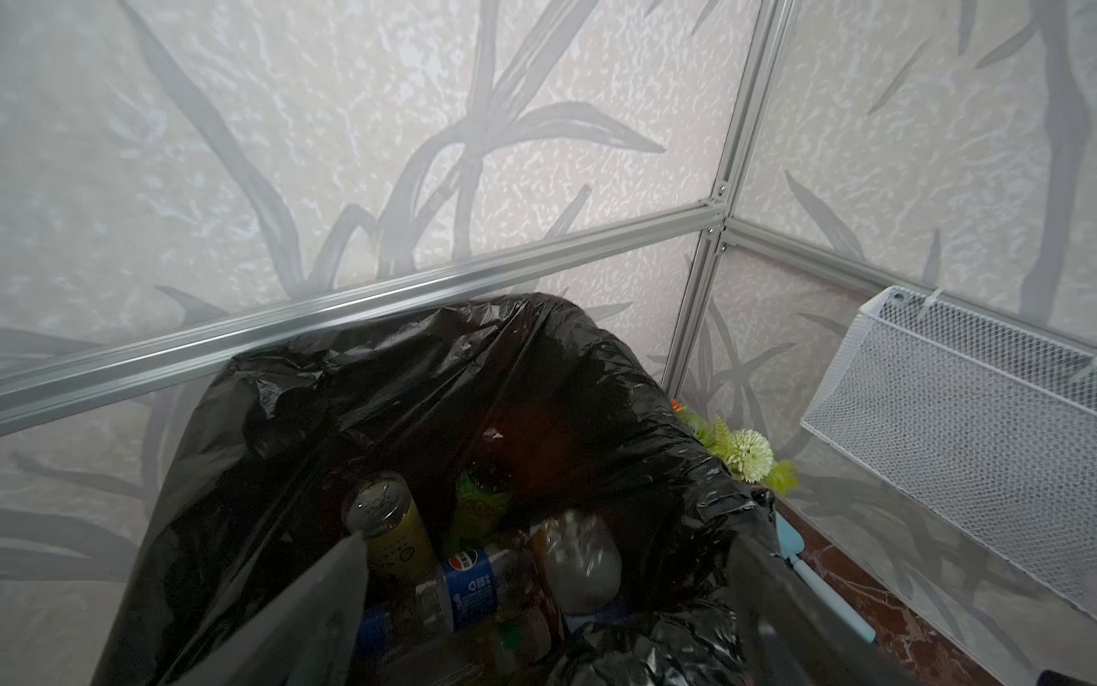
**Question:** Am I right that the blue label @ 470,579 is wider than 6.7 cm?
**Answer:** no

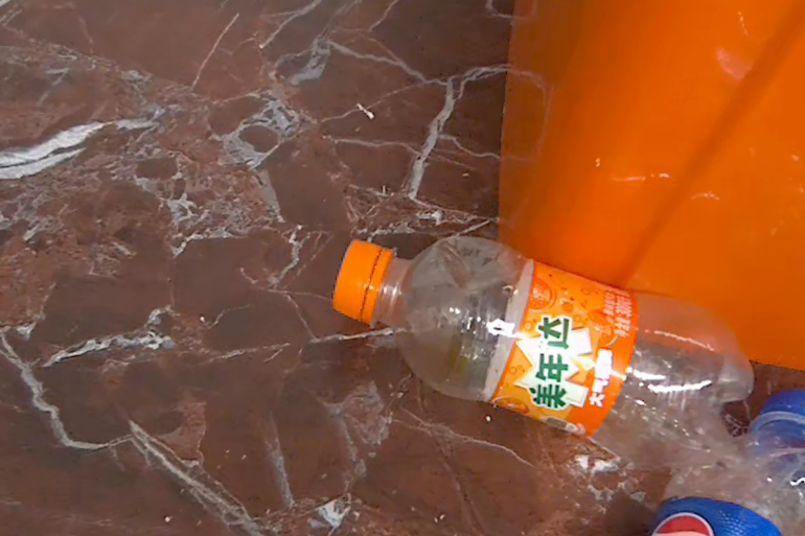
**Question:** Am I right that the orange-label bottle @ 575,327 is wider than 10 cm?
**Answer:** no

